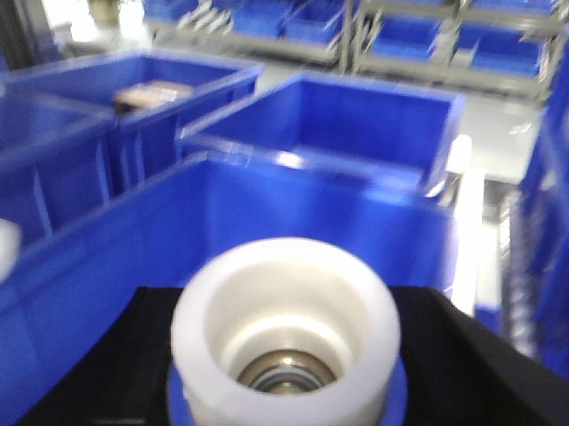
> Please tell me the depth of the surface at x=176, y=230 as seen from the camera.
around 51.2 cm
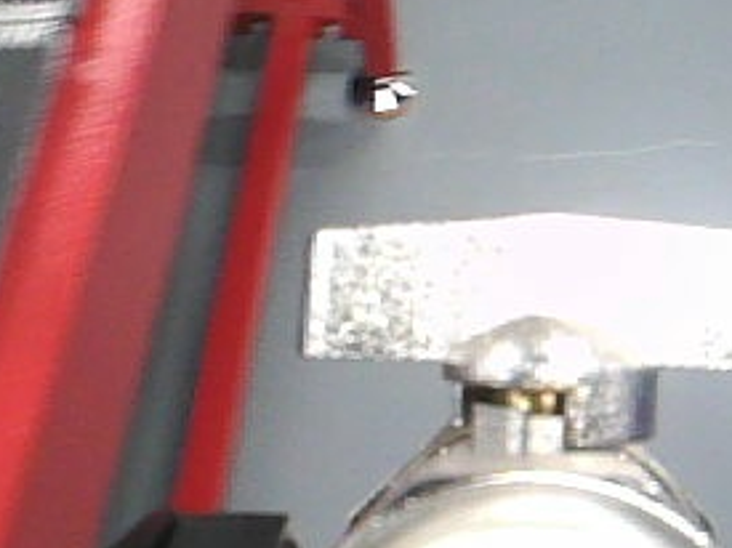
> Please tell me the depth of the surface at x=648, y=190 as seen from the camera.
around 137.8 cm
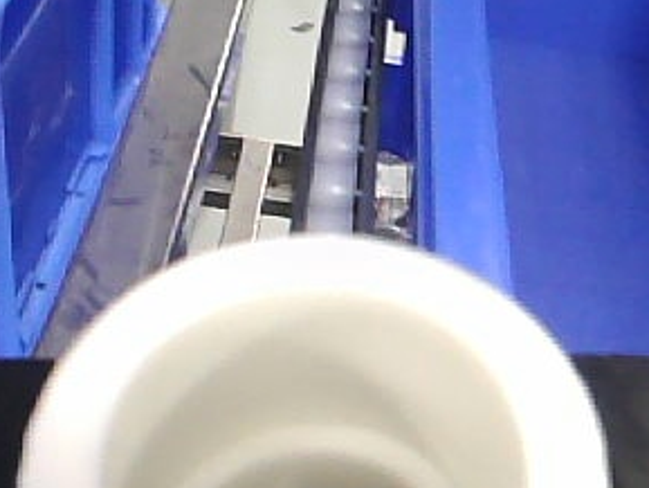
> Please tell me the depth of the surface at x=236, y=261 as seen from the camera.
around 10.0 cm
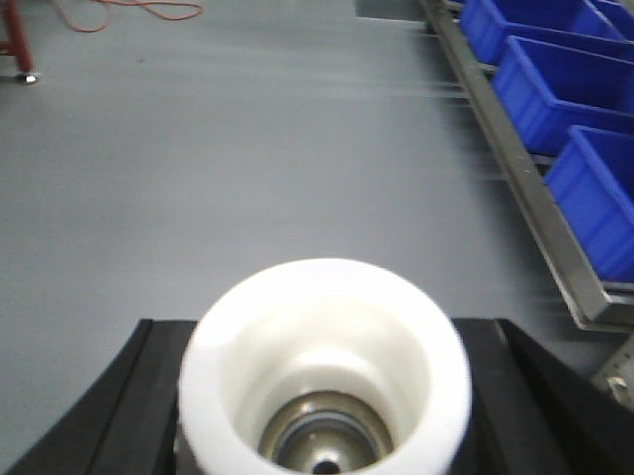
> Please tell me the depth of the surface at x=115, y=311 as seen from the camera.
around 132.4 cm
